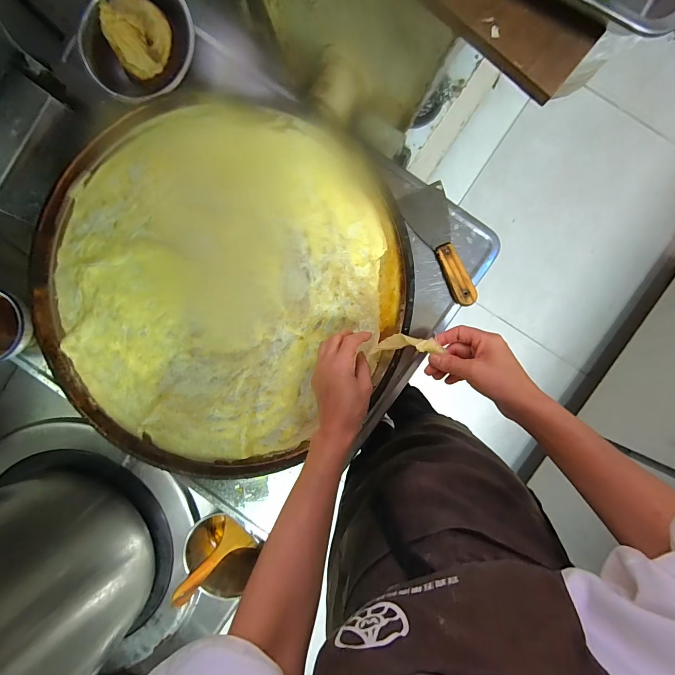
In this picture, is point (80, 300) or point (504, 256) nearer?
point (80, 300)

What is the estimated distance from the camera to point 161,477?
2.326 feet

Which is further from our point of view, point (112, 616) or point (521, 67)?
point (112, 616)

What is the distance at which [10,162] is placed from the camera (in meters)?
0.48

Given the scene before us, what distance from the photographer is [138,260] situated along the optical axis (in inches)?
19.79

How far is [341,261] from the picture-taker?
0.48 meters

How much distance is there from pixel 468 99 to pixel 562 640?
1352mm

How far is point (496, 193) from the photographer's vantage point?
1.21 meters

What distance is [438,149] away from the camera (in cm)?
110.8

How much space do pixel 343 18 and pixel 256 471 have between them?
0.74 m

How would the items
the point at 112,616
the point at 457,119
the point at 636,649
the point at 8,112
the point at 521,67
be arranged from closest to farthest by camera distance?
the point at 636,649
the point at 521,67
the point at 8,112
the point at 112,616
the point at 457,119

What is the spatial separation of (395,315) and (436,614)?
0.33m

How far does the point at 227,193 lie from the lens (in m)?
0.51

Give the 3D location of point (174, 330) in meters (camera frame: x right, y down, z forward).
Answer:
(-0.244, -0.010, 0.504)

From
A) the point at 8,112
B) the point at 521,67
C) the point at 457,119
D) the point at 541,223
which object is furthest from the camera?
the point at 541,223

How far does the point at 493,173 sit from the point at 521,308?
498 mm

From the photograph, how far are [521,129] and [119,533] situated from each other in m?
1.63

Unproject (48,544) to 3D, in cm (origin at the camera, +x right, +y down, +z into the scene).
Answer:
(-49.7, 35.5, 58.0)

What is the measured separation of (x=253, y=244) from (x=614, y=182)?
1344 mm

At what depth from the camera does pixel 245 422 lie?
0.49m

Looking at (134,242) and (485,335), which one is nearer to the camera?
(485,335)

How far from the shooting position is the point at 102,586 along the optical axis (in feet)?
1.92

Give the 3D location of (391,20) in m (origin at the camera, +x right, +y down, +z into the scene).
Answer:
(0.084, -0.492, 0.523)
